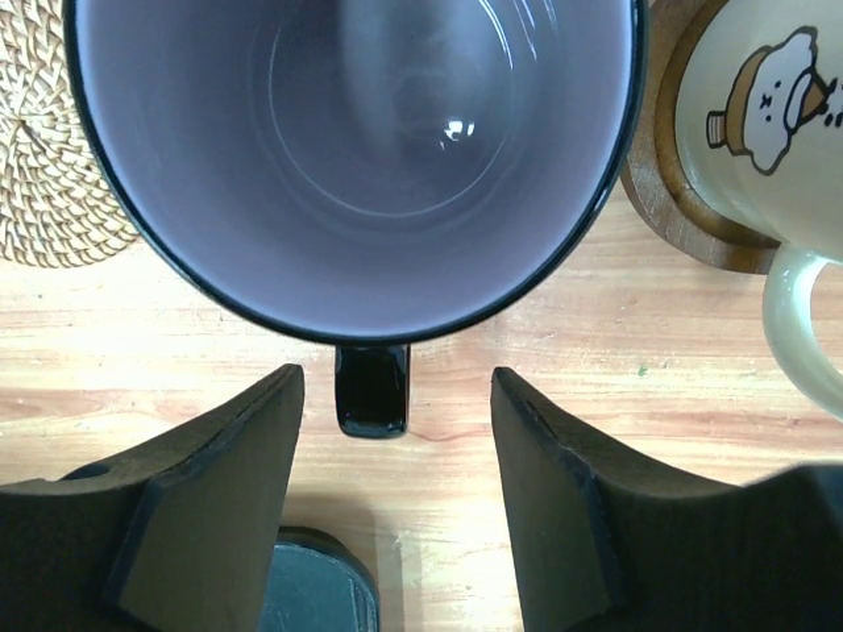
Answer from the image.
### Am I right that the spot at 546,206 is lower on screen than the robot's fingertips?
no

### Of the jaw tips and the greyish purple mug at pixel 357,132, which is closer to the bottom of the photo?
the jaw tips

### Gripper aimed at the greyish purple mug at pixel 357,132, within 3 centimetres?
no

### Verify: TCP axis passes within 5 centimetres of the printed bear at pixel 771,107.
no

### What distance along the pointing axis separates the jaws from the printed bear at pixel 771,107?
2.5 centimetres

